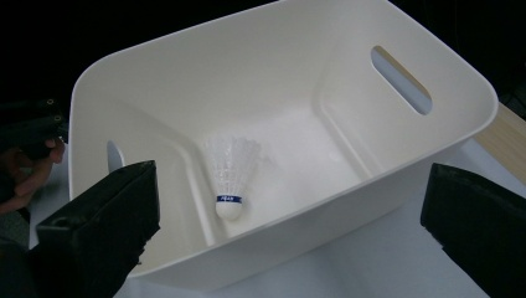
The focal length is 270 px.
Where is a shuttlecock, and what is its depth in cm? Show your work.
Pixel: (230, 173)
Endpoints: (233, 138), (233, 220)
Apparent size = 220 − 138 = 82 px
Real size ≈ 8.3 cm
Depth = focal length × real size / apparent size = 270 × 8.3 / 82 = 27.3 cm
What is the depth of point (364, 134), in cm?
30.6
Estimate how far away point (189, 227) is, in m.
0.277
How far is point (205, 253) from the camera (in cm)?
13.1
